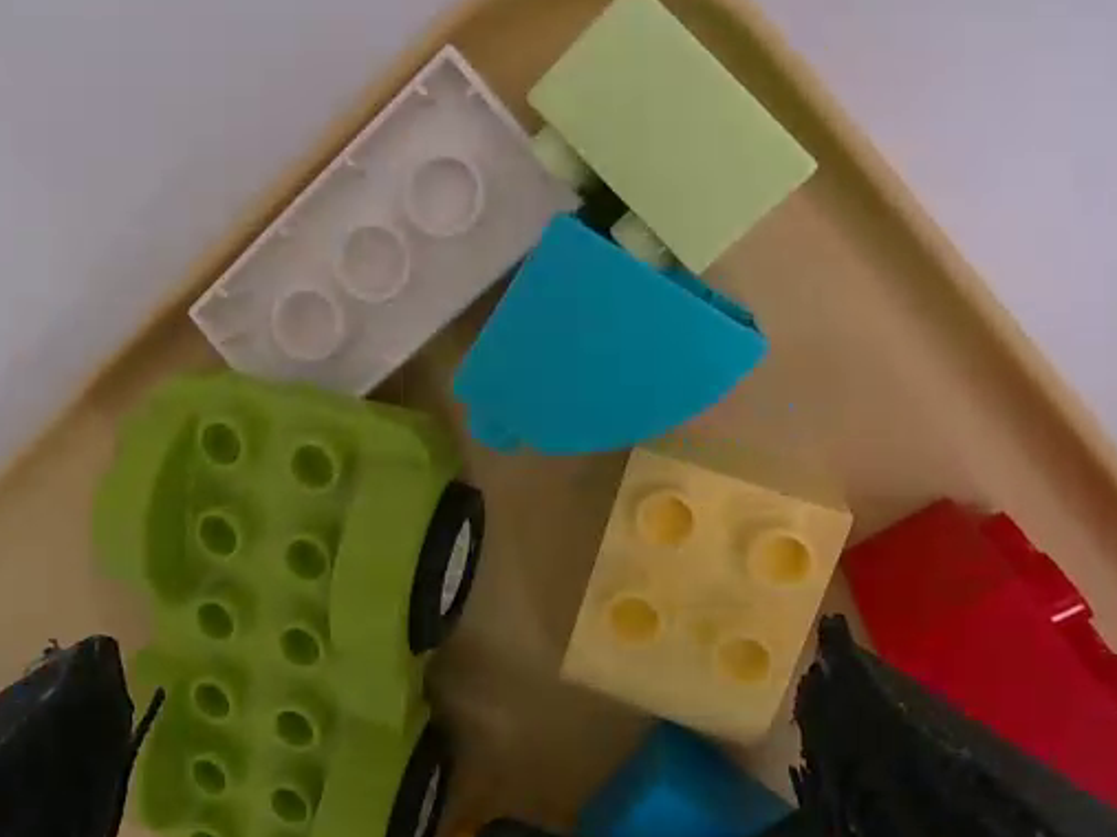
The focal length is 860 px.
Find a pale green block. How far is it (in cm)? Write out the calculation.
Location: (664, 124)
Endpoints: (578, 39), (758, 220)
Span in pixels = sqrt((758 - 578)^2 + (220 - 39)^2) = 255 px
Physical span: about 3.2 cm
Depth = focal length * physical span / span in pixels = 860 * 3.2 / 255 = 10.8 cm
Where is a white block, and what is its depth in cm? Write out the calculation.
Location: (439, 197)
Endpoints: (316, 178), (448, 319)
Span in pixels = sqrt((448 - 316)^2 + (319 - 178)^2) = 193 px
Physical span: about 3.2 cm
Depth = focal length * physical span / span in pixels = 860 * 3.2 / 193 = 14.3 cm
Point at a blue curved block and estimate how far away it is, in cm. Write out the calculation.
Location: (600, 351)
Endpoints: (500, 303), (685, 419)
Span in pixels = sqrt((685 - 500)^2 + (419 - 303)^2) = 218 px
Physical span: about 2.9 cm
Depth = focal length * physical span / span in pixels = 860 * 2.9 / 218 = 11.4 cm
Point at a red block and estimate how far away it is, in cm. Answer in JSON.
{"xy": [972, 611], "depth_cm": 11.0}
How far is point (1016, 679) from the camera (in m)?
0.109
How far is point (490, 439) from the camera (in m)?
0.124
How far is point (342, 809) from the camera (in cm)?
14.4
